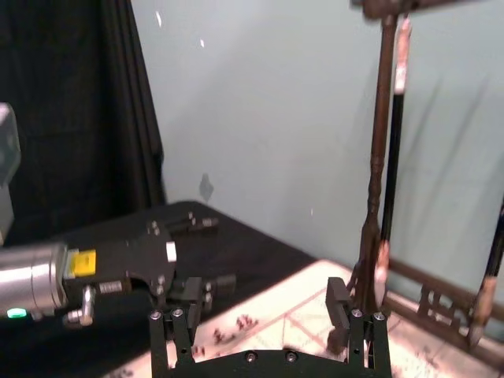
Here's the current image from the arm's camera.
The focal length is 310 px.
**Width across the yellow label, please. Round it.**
2 centimetres

